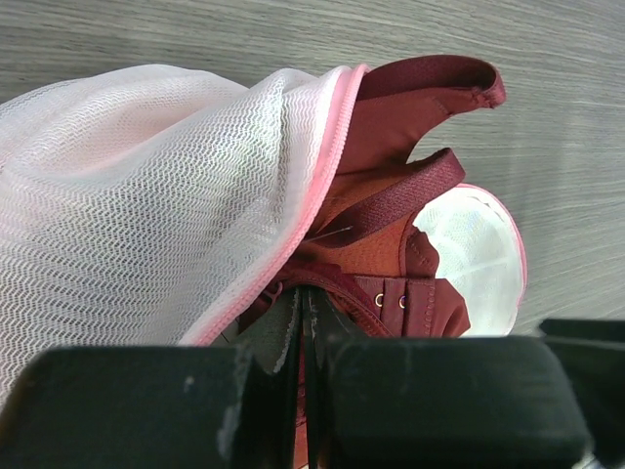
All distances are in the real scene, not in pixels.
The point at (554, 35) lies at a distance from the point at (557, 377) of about 335 mm.
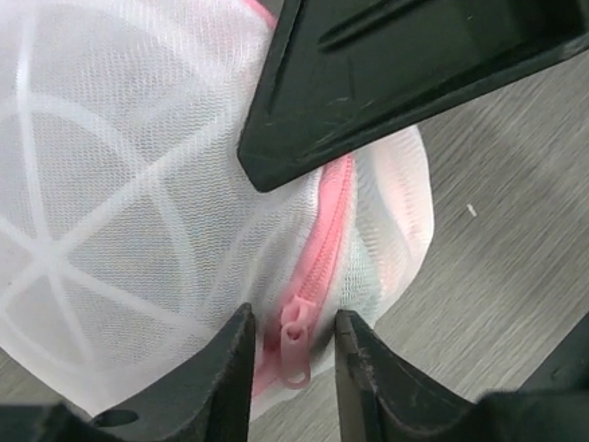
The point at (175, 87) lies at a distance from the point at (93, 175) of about 32 mm.
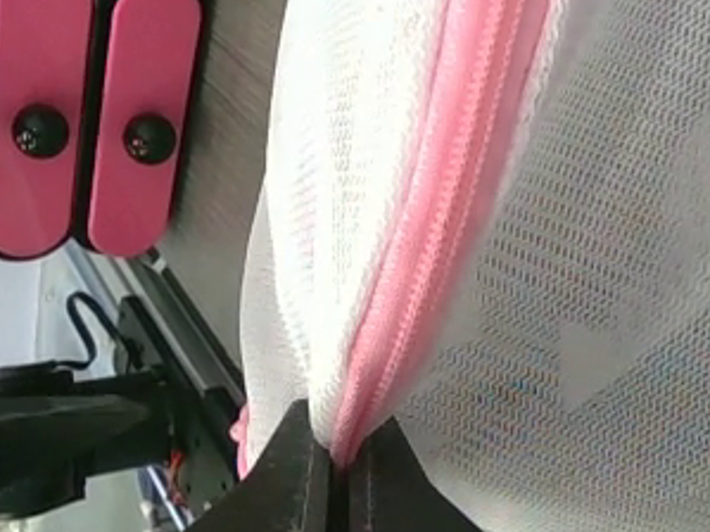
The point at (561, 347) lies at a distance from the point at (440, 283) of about 33 mm.
